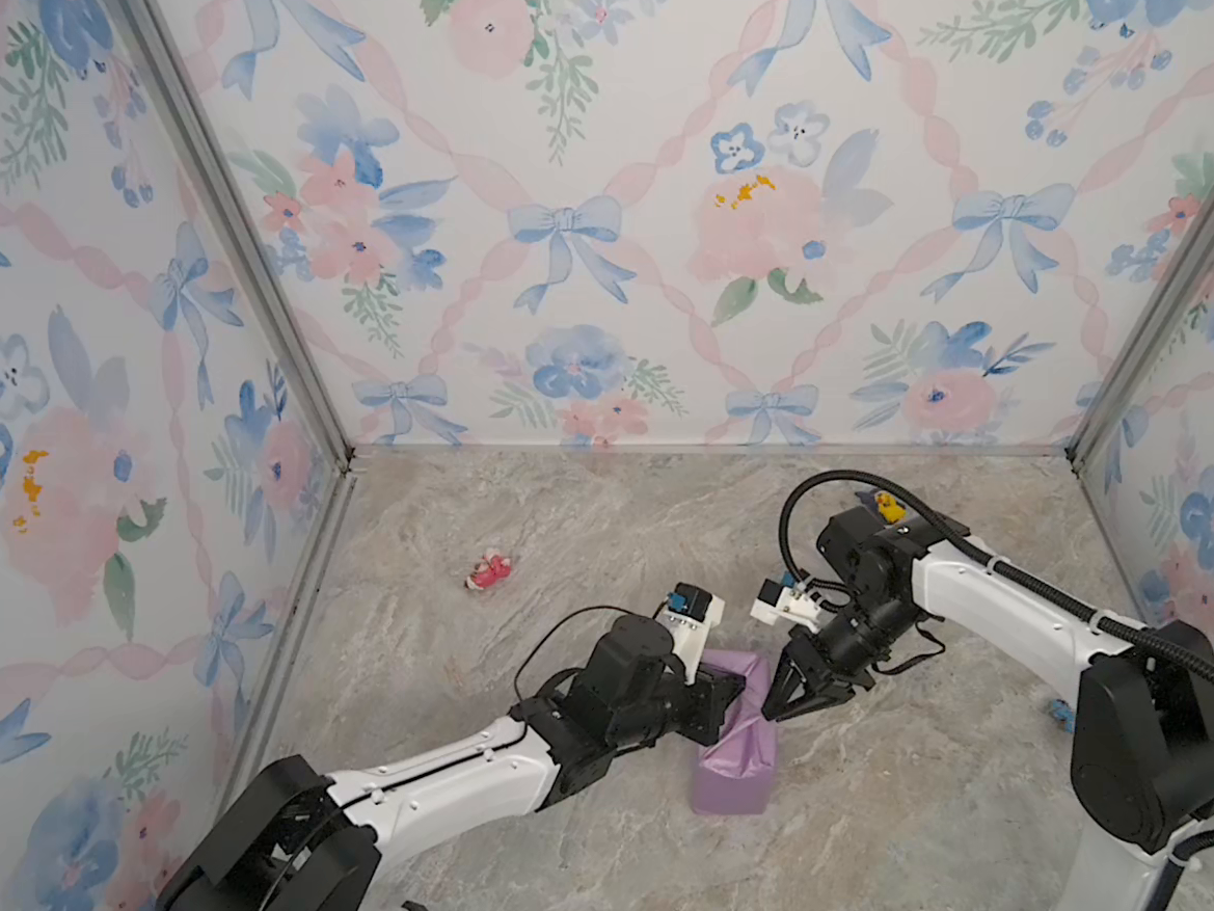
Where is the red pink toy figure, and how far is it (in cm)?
(490, 568), 106.2 cm
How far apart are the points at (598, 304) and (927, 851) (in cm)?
80.5
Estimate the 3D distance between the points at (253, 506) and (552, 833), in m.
0.594
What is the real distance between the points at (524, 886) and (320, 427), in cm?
75.7
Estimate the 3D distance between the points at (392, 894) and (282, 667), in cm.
35.9
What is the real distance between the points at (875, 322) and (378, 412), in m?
0.776
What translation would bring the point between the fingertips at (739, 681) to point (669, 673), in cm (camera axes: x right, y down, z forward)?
-7.6, -2.3, -7.5
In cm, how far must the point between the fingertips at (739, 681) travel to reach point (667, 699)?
13.4
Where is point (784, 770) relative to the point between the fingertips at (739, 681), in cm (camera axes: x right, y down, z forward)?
6.0, 11.9, 7.8
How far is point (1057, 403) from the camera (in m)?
1.232
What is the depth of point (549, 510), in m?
1.172
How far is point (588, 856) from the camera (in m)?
0.847
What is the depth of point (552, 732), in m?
0.652
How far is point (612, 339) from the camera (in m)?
1.128
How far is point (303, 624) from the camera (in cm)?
106.1
